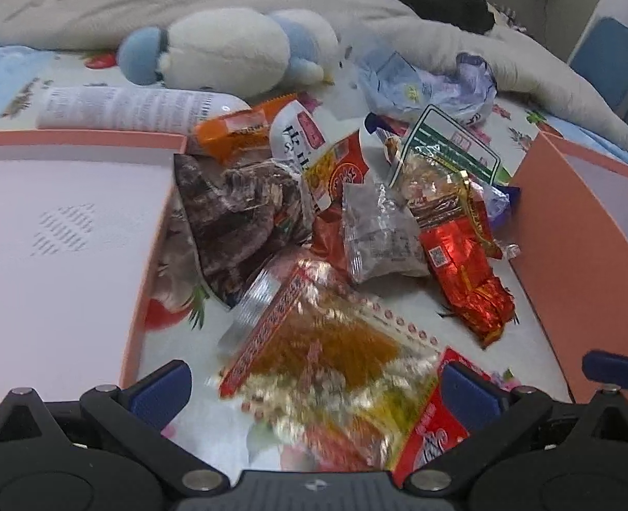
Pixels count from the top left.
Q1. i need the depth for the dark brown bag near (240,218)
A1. Somewhere near 225 mm.

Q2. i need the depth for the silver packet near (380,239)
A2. Somewhere near 253 mm.

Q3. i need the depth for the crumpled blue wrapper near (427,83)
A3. Somewhere near 508 mm.

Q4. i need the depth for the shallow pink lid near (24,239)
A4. Somewhere near 234 mm.

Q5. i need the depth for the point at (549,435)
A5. Somewhere near 77 mm.

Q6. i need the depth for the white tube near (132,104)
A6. Somewhere near 288 mm.

